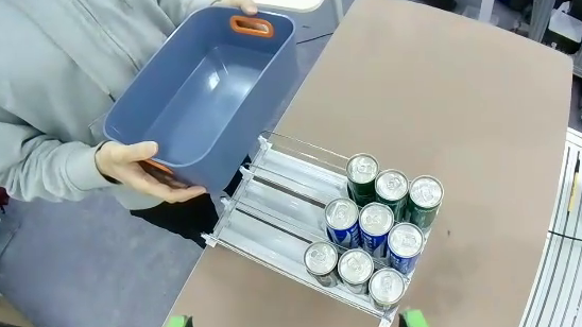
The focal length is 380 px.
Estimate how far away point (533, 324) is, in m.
0.674
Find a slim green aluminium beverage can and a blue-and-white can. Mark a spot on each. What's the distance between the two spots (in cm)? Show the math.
Slim green aluminium beverage can: at (427, 192), depth ≈ 54.5 cm
Blue-and-white can: at (342, 209), depth ≈ 56.1 cm
Difference in the image plane ≈ 12.8 cm
Depth difference = 56.1 - 54.5 = 1.6 cm
Distance = √(difference in the image plane² + depth difference²) = √(12.8² + 1.6²) = 12.9 cm
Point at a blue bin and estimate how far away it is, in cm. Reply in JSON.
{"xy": [205, 97], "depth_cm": 59.7}
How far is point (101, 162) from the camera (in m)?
0.464
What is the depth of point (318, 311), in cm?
64.9
